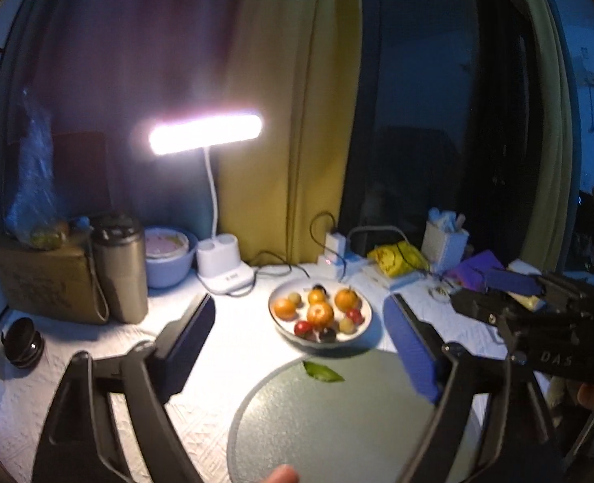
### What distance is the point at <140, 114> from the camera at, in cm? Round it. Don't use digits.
Thirty-seven centimetres.

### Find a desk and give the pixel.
<234, 335>

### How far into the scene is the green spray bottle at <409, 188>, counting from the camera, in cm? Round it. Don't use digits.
Green spray bottle not found.

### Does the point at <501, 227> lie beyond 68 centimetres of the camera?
Yep.

